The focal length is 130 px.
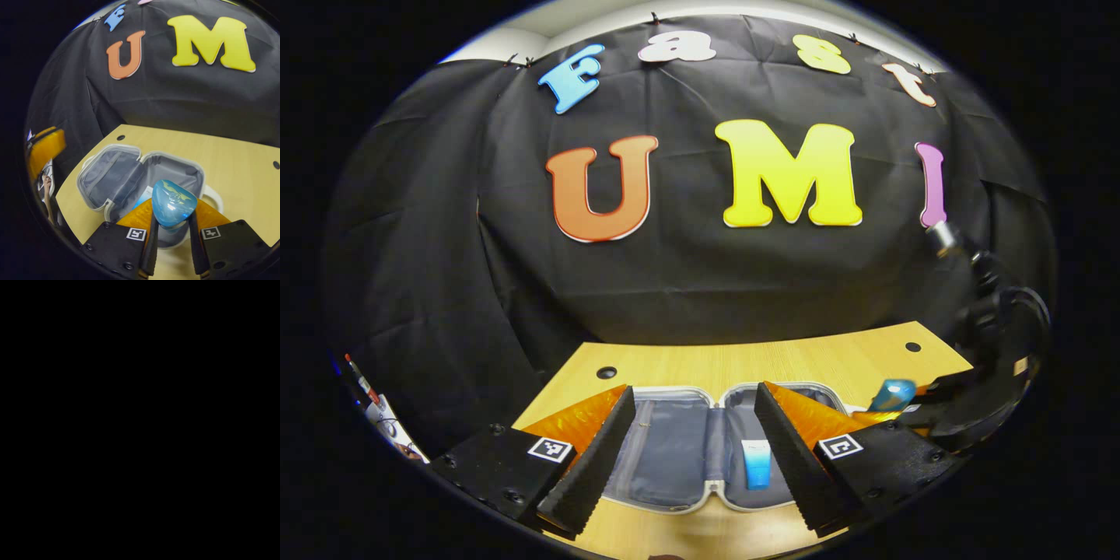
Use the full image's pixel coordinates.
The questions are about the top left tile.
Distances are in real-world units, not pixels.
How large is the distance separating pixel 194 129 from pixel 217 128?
12.6 centimetres

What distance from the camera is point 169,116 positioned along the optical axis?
0.66m

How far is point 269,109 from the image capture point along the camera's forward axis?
31.6 centimetres

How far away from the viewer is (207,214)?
0.08 meters

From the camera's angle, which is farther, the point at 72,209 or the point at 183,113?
the point at 183,113

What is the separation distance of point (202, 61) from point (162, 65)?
0.607ft

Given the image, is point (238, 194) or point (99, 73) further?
point (99, 73)

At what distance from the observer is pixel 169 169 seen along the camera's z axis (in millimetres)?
391

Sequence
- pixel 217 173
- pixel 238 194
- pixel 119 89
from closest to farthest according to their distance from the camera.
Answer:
pixel 238 194, pixel 217 173, pixel 119 89

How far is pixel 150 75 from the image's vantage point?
1.883ft

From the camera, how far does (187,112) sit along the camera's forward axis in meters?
0.58

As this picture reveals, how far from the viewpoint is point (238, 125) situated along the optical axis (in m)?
0.46

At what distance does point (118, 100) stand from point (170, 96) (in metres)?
0.38

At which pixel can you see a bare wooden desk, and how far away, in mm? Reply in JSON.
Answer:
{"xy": [234, 171], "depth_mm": 336}

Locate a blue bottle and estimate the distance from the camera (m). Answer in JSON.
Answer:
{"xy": [172, 202], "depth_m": 0.092}

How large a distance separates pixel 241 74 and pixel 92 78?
937 mm

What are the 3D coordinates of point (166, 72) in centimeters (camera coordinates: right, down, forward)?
(9.8, -35.4, 50.9)

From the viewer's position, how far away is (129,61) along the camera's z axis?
0.59 metres

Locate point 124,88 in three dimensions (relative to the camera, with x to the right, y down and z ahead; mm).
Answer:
(-108, -355, 720)
